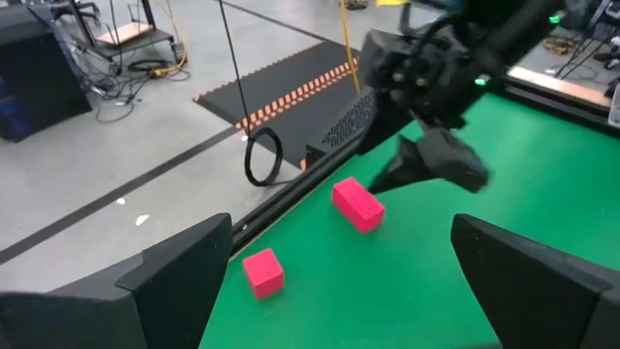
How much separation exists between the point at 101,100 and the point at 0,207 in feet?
3.09

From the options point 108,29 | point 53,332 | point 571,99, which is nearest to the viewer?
point 53,332

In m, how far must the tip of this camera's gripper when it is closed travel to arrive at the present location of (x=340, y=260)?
0.24

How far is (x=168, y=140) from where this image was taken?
5.999 feet

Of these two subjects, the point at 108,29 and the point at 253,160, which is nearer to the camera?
the point at 253,160

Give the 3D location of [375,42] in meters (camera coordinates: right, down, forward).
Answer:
(0.049, -0.107, 0.246)

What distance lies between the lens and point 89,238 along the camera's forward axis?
1.33 metres

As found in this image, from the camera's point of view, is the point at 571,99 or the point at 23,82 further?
the point at 23,82

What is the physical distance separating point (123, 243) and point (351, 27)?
2871 millimetres

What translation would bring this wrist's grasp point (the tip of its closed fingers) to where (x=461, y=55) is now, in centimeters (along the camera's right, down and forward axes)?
(10.4, -11.3, 13.0)

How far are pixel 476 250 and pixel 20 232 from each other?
1.83 metres

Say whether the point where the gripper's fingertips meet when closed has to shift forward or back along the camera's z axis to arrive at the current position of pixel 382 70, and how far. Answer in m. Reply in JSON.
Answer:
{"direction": "forward", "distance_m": 0.130}

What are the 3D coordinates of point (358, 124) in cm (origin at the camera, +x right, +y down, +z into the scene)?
(15.0, -17.2, 101.5)

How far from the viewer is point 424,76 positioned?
24.5 cm

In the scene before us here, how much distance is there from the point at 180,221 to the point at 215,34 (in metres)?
2.22

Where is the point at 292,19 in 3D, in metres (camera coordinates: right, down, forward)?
(-0.215, -1.655, 3.274)

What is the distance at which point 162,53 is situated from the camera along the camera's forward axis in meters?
2.56

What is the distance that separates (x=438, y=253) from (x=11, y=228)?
1776mm

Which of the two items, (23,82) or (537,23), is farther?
(23,82)

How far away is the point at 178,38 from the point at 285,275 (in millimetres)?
2972

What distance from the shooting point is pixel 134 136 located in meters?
1.85

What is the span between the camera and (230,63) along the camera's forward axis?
2531mm

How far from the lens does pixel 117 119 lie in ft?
6.44

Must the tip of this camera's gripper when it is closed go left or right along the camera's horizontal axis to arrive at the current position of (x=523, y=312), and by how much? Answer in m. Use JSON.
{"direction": "right", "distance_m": 0.041}

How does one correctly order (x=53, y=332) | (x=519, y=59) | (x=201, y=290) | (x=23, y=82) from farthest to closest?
(x=23, y=82) > (x=519, y=59) > (x=201, y=290) > (x=53, y=332)

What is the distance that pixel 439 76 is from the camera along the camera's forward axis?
0.25 meters

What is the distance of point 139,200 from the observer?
149.9 centimetres
